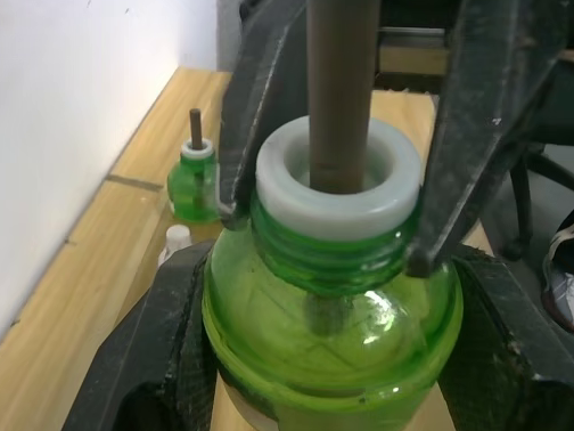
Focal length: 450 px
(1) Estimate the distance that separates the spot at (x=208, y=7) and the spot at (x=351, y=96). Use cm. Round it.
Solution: About 72 centimetres.
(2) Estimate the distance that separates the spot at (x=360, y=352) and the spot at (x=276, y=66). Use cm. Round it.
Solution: About 5 centimetres.
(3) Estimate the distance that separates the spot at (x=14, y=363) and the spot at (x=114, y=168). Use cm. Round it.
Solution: About 20 centimetres.
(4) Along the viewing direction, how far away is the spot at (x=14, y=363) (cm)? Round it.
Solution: Maybe 26 centimetres.
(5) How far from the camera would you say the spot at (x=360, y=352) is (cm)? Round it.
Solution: That's 6 centimetres.
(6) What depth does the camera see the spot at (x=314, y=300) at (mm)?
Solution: Estimated at 62 millimetres.
